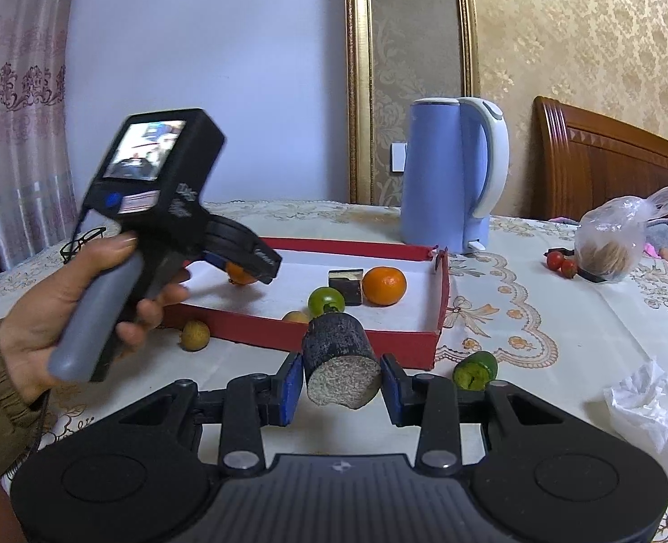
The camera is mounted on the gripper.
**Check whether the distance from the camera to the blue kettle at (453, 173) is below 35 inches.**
Yep.

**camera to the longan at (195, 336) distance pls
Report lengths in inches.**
10.8

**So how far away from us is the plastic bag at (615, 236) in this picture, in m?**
0.328

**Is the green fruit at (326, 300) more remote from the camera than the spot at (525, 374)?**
Yep.

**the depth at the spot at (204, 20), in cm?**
89.8

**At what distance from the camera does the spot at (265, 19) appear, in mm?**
899

